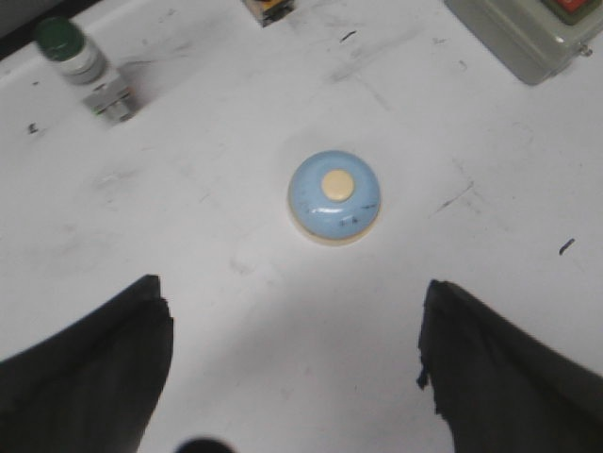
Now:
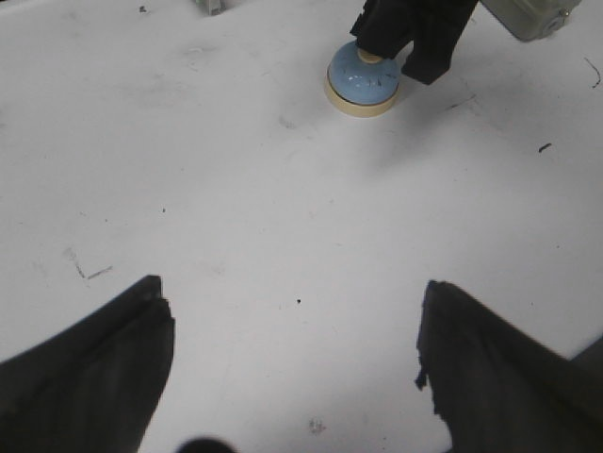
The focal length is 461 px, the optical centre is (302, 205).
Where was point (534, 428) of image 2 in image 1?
on the gripper
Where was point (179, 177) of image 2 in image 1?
hidden
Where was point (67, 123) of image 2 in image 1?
out of view
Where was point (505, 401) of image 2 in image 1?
on the gripper
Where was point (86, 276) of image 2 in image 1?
out of view
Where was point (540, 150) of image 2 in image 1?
[561, 251]
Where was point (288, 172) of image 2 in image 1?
[249, 341]
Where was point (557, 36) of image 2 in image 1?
[575, 68]
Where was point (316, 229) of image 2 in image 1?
[291, 419]
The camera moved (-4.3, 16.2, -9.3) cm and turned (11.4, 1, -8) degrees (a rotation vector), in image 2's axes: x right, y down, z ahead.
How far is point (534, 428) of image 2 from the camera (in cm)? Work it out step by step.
Same point in image 1: it moves with the camera, so can't triangulate
Estimated depth ~ 7.3 cm
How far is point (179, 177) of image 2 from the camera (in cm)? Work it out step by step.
Same point in image 1: hidden, so can't triangulate
Estimated depth ~ 35.1 cm
